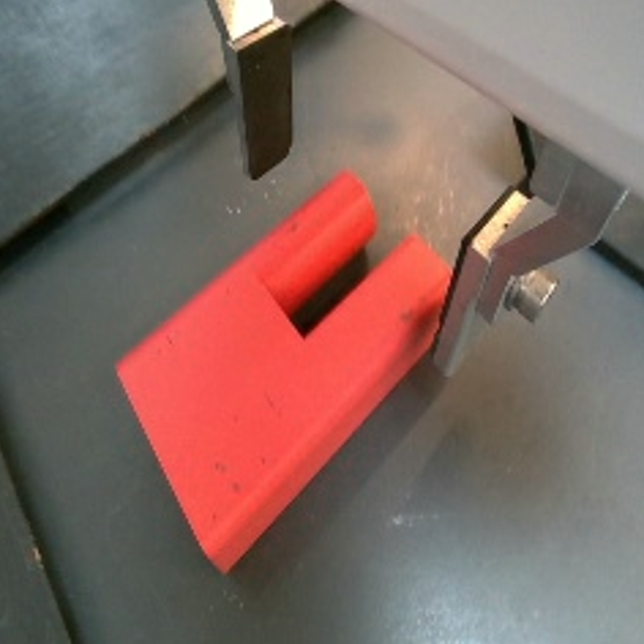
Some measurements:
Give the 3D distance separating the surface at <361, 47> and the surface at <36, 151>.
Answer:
A straight line from the surface at <361, 47> to the surface at <36, 151> would be 0.169 m long.
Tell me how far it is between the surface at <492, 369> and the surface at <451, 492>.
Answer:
In the real scene, the surface at <492, 369> and the surface at <451, 492> are separated by 0.039 m, point to point.
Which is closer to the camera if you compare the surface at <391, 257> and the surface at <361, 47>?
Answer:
The surface at <391, 257> and the surface at <361, 47> differ in depth, and the closer of them is the surface at <391, 257>.
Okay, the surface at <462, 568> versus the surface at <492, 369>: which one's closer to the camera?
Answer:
When the surface at <462, 568> and the surface at <492, 369> are compared by distance to the camera, the closer is the surface at <462, 568>.
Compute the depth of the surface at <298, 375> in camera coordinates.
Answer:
The surface at <298, 375> appears at a camera distance of 0.130 m.
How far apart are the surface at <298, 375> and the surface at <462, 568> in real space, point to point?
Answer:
The surface at <462, 568> lies at a distance from the surface at <298, 375> of about 0.066 m.
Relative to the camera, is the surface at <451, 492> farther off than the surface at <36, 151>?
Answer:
No.
